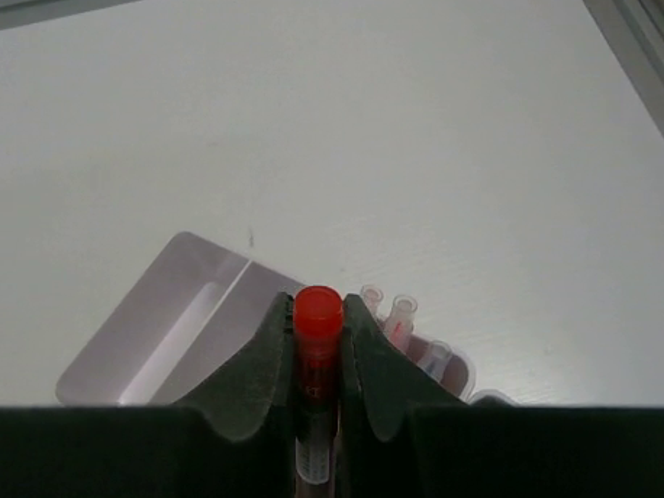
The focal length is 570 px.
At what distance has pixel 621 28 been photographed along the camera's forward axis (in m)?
0.411

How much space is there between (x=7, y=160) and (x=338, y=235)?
0.223 metres

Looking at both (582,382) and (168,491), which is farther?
(582,382)

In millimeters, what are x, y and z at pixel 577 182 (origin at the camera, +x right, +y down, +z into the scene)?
(151, -41, 350)

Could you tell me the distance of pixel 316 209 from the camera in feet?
1.137

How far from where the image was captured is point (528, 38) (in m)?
0.392

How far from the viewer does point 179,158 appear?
0.362m

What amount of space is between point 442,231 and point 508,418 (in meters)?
0.310

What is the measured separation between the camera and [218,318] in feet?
0.764

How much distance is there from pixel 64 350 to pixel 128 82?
18.5cm

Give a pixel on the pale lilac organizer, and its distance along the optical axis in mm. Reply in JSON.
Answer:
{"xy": [167, 318], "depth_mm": 306}

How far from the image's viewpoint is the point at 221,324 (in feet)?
0.765

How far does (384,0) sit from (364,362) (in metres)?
0.370

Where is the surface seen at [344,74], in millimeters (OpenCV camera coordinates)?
(8, -119, 383)

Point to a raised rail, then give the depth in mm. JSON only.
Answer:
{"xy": [663, 29], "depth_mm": 415}

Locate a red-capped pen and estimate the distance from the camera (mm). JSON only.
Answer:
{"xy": [318, 321], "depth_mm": 106}

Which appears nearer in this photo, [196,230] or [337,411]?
[337,411]

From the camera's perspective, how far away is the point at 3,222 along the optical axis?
349 millimetres

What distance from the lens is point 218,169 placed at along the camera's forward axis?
358 mm

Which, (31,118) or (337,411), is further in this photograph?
(31,118)
